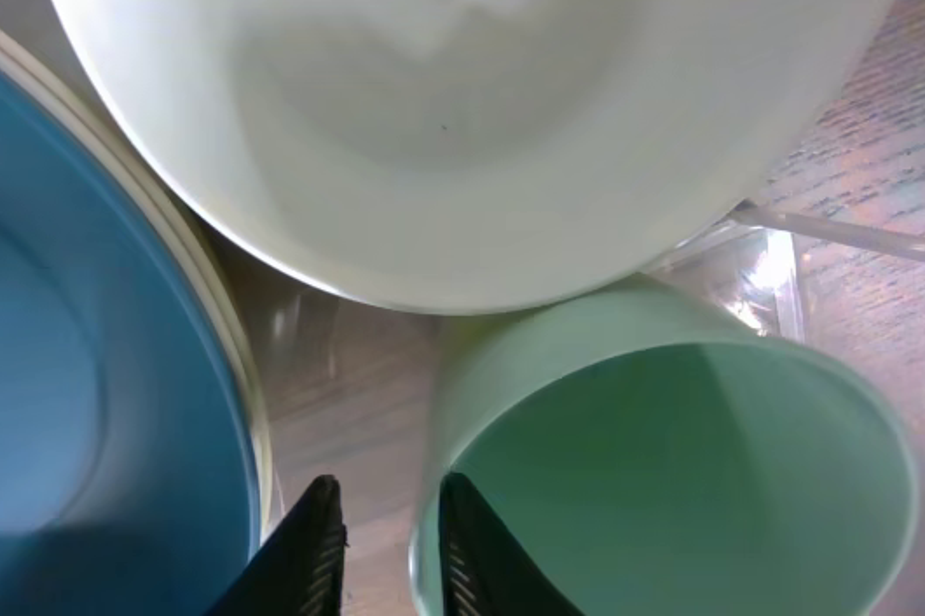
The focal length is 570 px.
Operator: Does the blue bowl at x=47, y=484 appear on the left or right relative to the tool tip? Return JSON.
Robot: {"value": "left"}
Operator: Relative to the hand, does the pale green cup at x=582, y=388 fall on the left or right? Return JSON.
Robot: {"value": "right"}
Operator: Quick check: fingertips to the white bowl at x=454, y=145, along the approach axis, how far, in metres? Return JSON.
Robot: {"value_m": 0.059}
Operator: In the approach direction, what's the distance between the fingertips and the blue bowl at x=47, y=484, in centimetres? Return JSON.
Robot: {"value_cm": 4.5}
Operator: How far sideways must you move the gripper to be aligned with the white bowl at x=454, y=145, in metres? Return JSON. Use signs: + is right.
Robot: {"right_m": 0.014}
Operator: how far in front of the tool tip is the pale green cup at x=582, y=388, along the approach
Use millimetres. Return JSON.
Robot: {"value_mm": 64}
